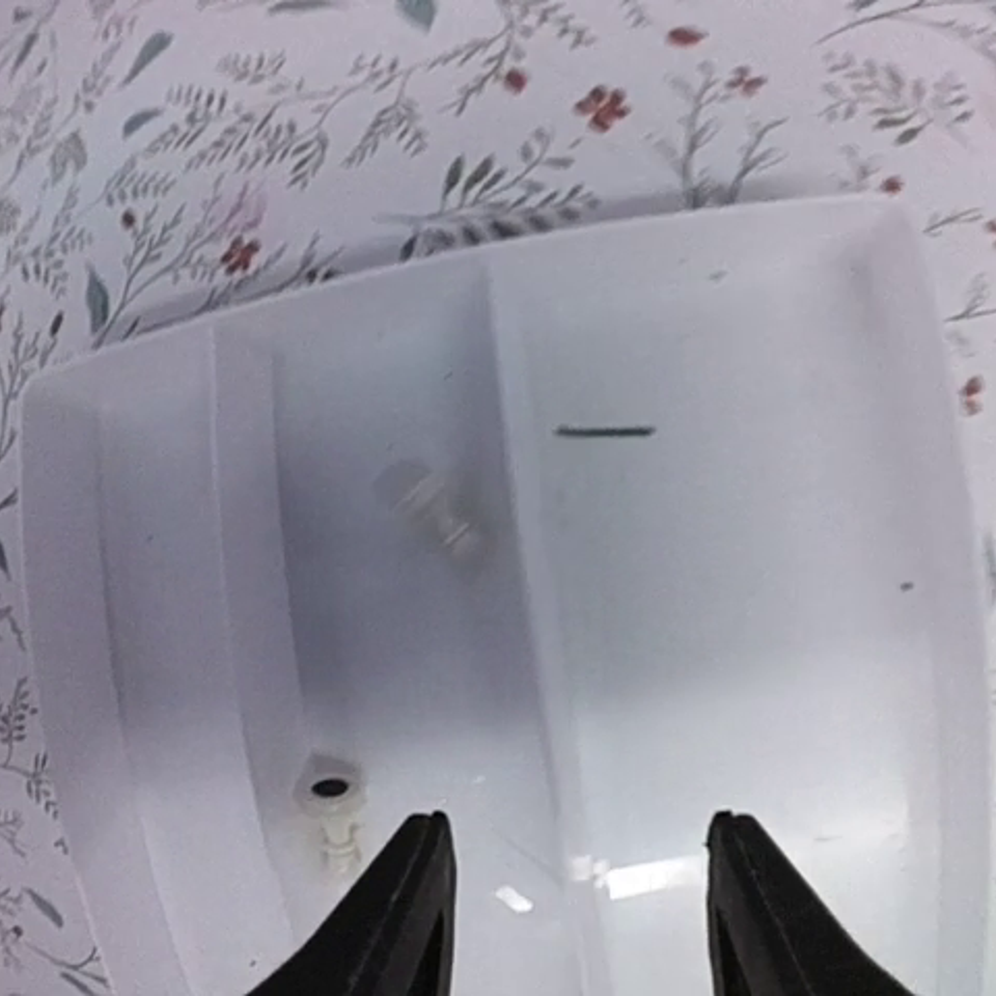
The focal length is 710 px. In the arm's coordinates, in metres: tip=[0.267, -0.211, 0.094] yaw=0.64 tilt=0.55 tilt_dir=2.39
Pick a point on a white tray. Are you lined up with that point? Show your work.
White tray: pixel (721, 611)
Spot straight below the gripper: (619, 717)
Error right in the picture ≈ 0.027 m
Error up in the picture ≈ 0.027 m
Picture right, in the arm's axes = (cos(yaw), sin(yaw)) = (cos(0.64), sin(0.64)) = (0.802, 0.597)
Picture up, in the arm's axes = (-sin(yaw), cos(yaw)) = (-0.597, 0.802)
Move = error right × picture right + error up × picture up = 0.027 × (0.802, 0.597) + 0.027 × (-0.597, 0.802) = (0.006, 0.038) m
Target = tip + move = (0.267, -0.211) + (0.006, 0.038) = (0.273, -0.173) m
Length of the move = √(0.006² + 0.038²) = 0.038 m
Lined up (within 0.02 m)? 0.038 ≥ 0.02, so no
